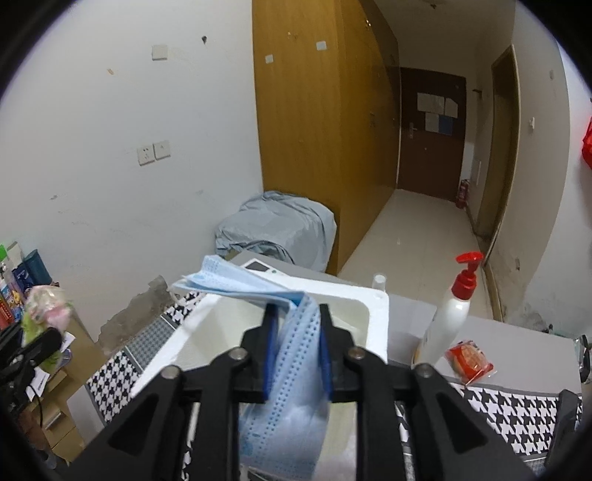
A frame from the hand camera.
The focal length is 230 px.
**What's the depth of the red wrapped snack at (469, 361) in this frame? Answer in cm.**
Its depth is about 24.3 cm.

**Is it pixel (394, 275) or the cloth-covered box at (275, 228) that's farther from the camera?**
I'd go with pixel (394, 275).

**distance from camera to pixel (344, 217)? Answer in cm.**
147.8 cm from the camera.

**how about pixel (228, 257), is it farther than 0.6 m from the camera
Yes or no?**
yes

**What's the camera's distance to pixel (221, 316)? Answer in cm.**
Around 21.1 cm.

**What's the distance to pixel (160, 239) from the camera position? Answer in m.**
I'd say 1.004 m.

